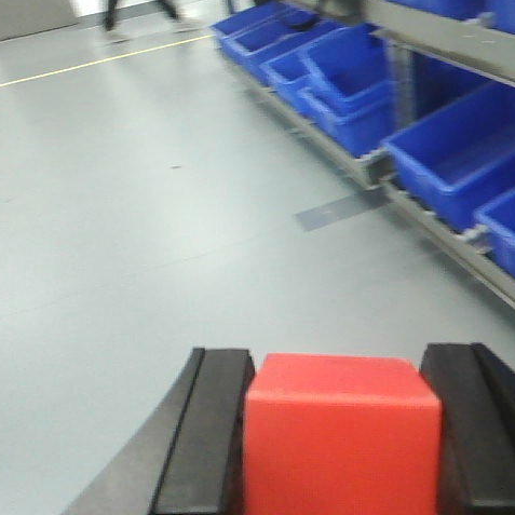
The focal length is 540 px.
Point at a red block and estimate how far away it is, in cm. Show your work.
Position in the image: (342, 429)
Edges: (244, 434), (439, 434)
Apparent size = 439 - 244 = 195 px
Physical size ≈ 3.1 cm
Depth = focal length · physical size / apparent size = 540 · 3.1 / 195 = 8.6 cm
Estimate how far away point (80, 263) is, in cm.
215.2
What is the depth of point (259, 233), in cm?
176.3
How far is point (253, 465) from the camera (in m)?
0.081
